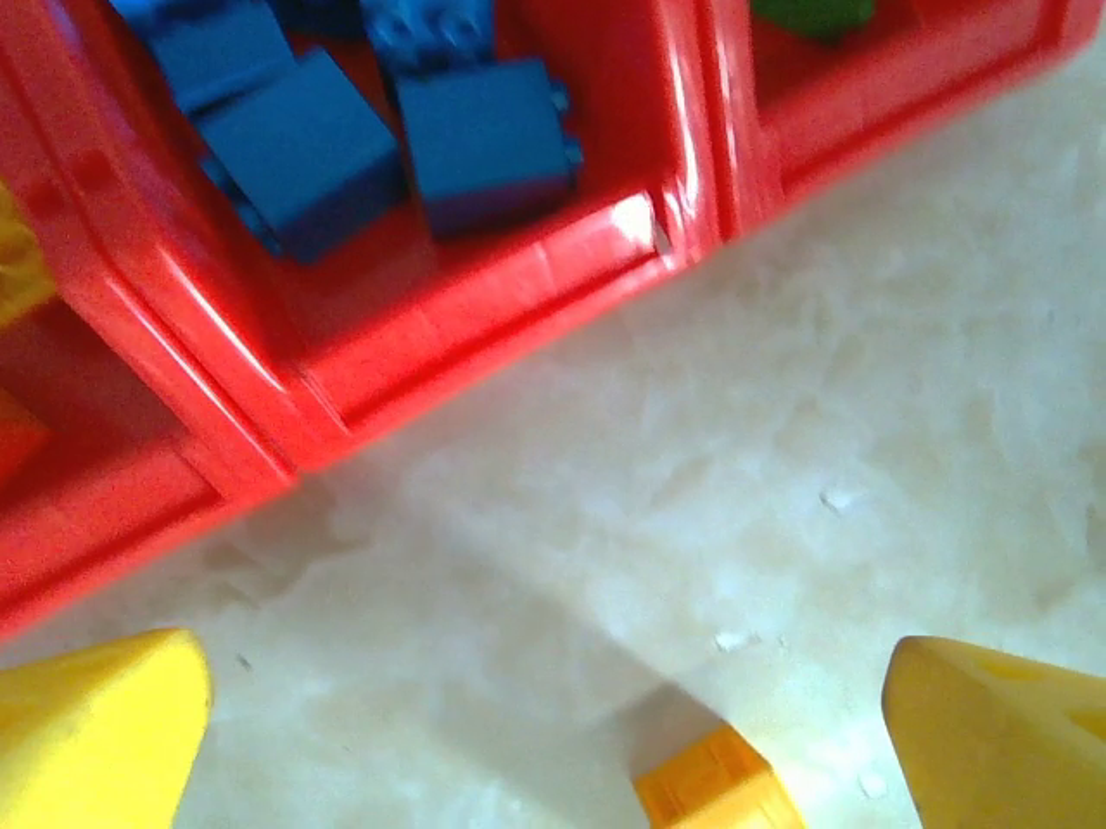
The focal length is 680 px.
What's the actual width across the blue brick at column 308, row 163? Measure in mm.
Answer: ~42 millimetres
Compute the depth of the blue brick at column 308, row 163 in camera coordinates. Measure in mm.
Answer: ~168 millimetres
